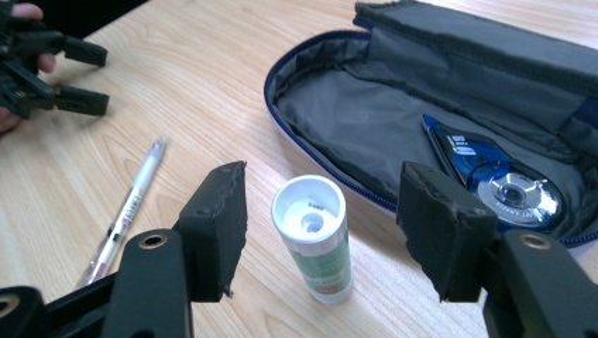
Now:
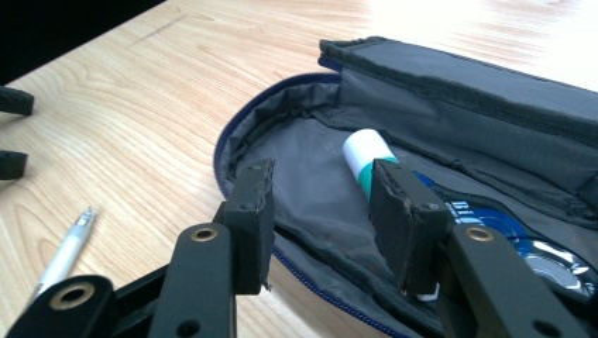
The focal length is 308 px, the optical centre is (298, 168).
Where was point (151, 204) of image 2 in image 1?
[208, 137]
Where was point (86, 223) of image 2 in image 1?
[159, 148]
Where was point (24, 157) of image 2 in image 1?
[107, 98]
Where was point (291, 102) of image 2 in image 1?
[326, 54]
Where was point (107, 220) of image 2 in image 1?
[174, 147]
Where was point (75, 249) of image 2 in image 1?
[152, 167]
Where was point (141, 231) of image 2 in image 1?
[202, 156]
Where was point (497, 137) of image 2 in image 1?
[496, 86]
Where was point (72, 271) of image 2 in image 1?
[152, 182]
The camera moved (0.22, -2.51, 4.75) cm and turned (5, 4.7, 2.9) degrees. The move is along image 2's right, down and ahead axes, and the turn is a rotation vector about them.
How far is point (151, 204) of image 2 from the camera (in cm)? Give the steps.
In image 1: (208, 137)
Lens distortion: small
Corrected for the turn = (208, 137) rotated by (-5, -4.7, -2.9) degrees = (179, 169)
Parallax in y = 169 - 204 = -35 px
Pixels from centre = 169 - 168 = 1 px
Depth = (focal length * move down - pixels from centre * move ahead) / parallax = (308 * (-2.51) - 1 * 4.75) / (-35) = (-773.08 - 4.75) / (-35) = -777.83 / (-35) = 22.2 cm
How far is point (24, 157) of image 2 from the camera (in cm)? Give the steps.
In image 1: (107, 98)
Lens distortion: small
Corrected for the turn = (107, 98) rotated by (-5, -4.7, -2.9) degrees = (70, 133)
Parallax in x = 70 - 24 = 46 px
Pixels from centre = 70 - 298 = -228 px
Depth = (focal length * move right - pixels from centre * move ahead) / parallax = (308 * 0.22 - (-228) * 4.75) / 46 = (67.76 - (-1083)) / 46 = 1150.76 / 46 = 25.0 cm
